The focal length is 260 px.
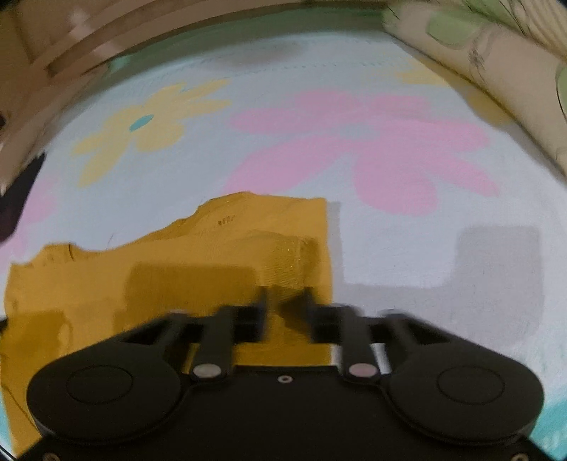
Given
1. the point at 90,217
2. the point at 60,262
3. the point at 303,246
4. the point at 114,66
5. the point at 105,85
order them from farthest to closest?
1. the point at 114,66
2. the point at 105,85
3. the point at 90,217
4. the point at 60,262
5. the point at 303,246

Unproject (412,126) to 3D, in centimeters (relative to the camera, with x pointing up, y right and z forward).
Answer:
(11.3, 13.2, 24.0)

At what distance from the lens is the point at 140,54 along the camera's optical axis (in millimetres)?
623

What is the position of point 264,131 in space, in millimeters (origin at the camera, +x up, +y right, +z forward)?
(109, -24, 266)

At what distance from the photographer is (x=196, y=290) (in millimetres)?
149

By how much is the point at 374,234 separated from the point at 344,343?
0.403 feet

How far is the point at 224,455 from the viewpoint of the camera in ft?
0.107

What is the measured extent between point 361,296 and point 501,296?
10.5cm

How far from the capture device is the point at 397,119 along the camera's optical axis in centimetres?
24.9

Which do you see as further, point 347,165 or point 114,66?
point 114,66

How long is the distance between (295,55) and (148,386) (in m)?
0.489

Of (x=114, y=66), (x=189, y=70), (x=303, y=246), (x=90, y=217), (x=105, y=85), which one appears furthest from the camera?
(x=114, y=66)

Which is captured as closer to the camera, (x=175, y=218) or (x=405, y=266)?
(x=405, y=266)

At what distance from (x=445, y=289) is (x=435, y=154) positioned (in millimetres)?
135

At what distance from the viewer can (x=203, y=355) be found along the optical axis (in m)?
0.063

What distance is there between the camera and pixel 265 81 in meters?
0.337

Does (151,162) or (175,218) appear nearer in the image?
(175,218)

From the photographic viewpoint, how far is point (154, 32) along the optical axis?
2.009 ft

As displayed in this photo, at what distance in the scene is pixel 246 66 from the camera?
0.385 metres

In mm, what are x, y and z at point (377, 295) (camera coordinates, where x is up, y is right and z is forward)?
(-39, 56, 155)

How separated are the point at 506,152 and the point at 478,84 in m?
0.167

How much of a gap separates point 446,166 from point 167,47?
81.1 cm

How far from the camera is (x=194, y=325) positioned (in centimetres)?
8.1
